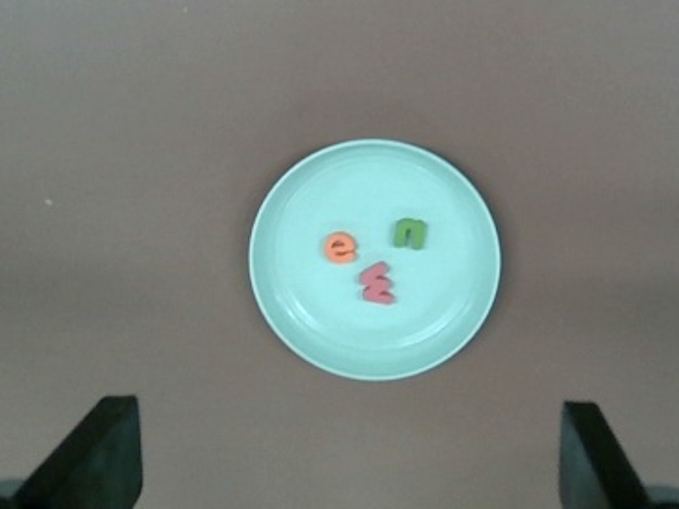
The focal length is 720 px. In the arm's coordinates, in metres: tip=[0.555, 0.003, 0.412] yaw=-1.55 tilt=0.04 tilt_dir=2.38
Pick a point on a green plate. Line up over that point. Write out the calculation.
Green plate: pixel (295, 321)
Where the gripper would land: (401, 157)
Offset right in the image ≈ -0.090 m
Offset up in the image ≈ -0.135 m
Image right, in the arm's axes = (cos(yaw), sin(yaw)) = (cos(-1.55), sin(-1.55)) = (0.021, -1.000)
Image up, in the arm's axes = (-sin(yaw), cos(yaw)) = (1.000, 0.021)
Move = offset right * image right + offset up * image up = -0.090 * (0.021, -1.000) + (-0.135) * (1.000, 0.021) = (-0.137, 0.087) m
Target = tip + move = (0.555, 0.003) + (-0.137, 0.087) = (0.418, 0.090) m
Distance to move = sqrt((-0.137)^2 + 0.087^2) = 0.162 m
Already lined up (within 0.02 m)? 0.162 >= 0.02, so no
